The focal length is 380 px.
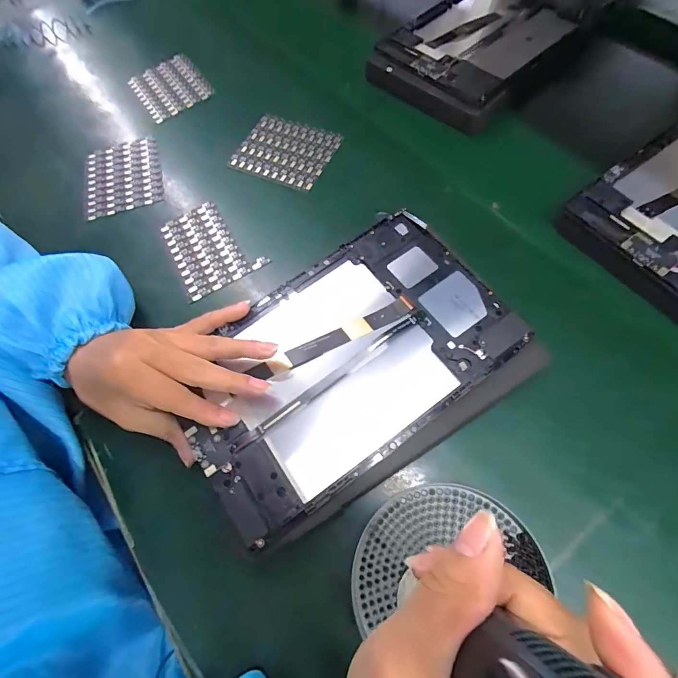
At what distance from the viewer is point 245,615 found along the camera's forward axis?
25.0cm

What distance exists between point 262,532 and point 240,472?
1.59 inches

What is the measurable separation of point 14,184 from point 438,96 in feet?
2.442

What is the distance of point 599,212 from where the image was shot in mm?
311

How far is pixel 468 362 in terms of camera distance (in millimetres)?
265

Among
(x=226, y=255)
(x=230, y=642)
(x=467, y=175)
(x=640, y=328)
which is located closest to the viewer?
(x=230, y=642)

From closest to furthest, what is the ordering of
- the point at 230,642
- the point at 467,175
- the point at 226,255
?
the point at 230,642 < the point at 226,255 < the point at 467,175

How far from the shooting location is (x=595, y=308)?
1.022 ft

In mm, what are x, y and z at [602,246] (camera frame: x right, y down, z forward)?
(211, -74, 307)

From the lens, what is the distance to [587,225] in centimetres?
31.1

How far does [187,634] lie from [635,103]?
0.577 metres

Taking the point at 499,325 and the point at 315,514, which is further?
the point at 499,325

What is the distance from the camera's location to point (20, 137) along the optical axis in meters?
0.664

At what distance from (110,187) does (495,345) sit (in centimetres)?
41.2

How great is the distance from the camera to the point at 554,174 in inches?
13.88

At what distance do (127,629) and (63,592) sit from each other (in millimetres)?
123

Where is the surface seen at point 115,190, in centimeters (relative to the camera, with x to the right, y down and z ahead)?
(-23.7, -15.7, 40.5)

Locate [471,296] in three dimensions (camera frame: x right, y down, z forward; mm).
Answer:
(98, -32, 285)

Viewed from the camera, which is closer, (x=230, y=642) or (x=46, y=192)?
(x=230, y=642)

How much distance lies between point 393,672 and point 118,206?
443 millimetres

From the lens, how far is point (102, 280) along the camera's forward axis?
12.09 inches

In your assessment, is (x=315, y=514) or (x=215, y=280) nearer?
(x=315, y=514)

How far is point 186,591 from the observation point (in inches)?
10.06
